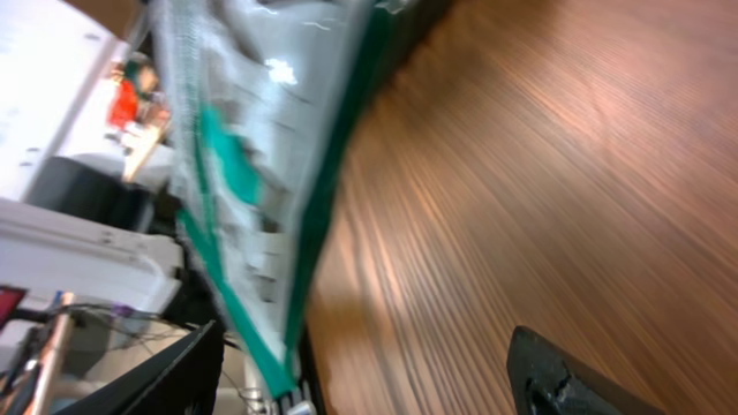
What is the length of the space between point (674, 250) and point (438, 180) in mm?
211

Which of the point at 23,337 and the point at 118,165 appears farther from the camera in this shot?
the point at 118,165

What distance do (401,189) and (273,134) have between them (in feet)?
1.151

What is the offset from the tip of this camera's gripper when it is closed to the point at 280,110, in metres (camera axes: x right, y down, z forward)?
(-0.019, -0.057, -0.008)

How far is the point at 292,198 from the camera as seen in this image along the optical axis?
0.327 feet

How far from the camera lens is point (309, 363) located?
1.433 feet

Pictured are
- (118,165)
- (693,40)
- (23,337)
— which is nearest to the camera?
(693,40)

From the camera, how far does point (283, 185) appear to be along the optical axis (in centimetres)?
9.9

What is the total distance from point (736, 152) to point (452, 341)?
24.1 centimetres

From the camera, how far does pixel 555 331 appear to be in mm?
275

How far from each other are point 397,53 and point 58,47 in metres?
2.437

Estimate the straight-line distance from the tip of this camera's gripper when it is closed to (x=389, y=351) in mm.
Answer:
295

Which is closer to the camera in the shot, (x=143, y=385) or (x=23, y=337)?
(x=143, y=385)

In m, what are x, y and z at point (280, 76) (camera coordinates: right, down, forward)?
(-0.019, -0.028, 0.082)

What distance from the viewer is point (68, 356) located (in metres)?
1.307

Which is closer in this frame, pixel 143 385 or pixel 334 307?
pixel 143 385

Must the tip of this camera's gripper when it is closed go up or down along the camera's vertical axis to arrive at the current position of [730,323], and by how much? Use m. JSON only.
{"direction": "down", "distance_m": 0.033}

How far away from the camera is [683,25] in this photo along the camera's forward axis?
0.960 feet

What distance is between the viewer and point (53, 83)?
216.5cm

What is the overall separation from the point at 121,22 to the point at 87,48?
2003 mm

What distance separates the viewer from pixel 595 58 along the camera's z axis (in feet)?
1.090

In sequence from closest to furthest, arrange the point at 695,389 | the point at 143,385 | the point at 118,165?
the point at 143,385
the point at 695,389
the point at 118,165

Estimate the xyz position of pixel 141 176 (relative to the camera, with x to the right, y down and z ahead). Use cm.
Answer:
(-148.3, -19.5, 245.8)

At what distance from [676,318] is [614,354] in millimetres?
43

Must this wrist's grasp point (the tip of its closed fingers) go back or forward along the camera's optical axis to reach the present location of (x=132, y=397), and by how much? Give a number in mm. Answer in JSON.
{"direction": "back", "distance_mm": 35}

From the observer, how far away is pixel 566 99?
337 millimetres

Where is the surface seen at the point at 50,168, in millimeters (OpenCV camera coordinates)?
(-2039, -243, 2393)
